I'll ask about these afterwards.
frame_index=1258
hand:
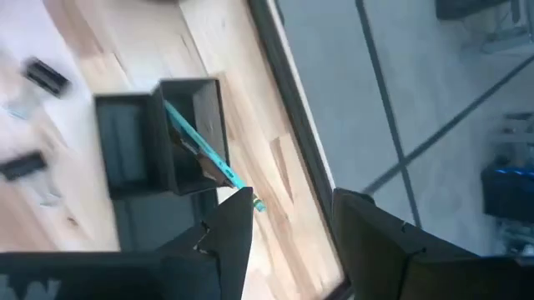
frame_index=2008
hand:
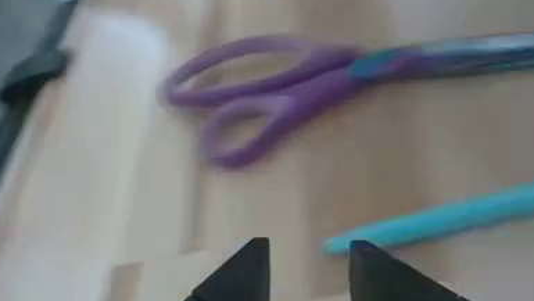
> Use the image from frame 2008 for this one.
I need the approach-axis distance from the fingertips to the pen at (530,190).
1.3 in.
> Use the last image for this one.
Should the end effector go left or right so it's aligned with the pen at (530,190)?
Right.
